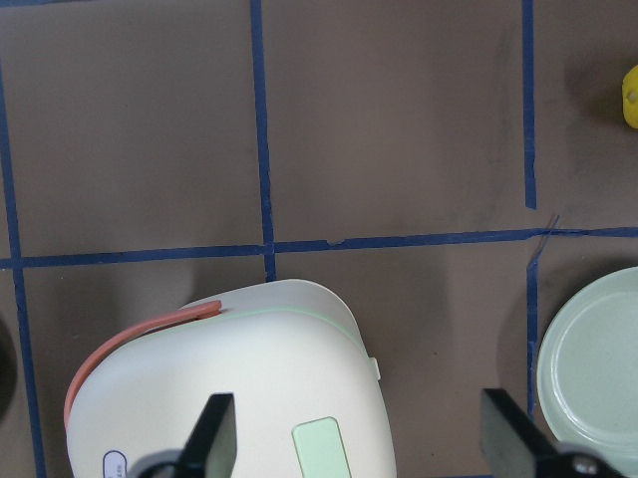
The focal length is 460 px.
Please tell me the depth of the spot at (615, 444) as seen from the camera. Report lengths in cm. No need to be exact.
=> Approximately 43 cm.
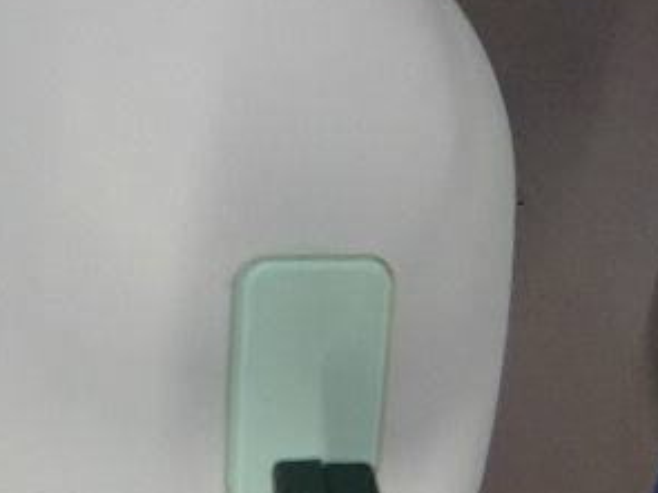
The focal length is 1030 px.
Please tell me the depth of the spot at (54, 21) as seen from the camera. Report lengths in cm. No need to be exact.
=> Approximately 15 cm.
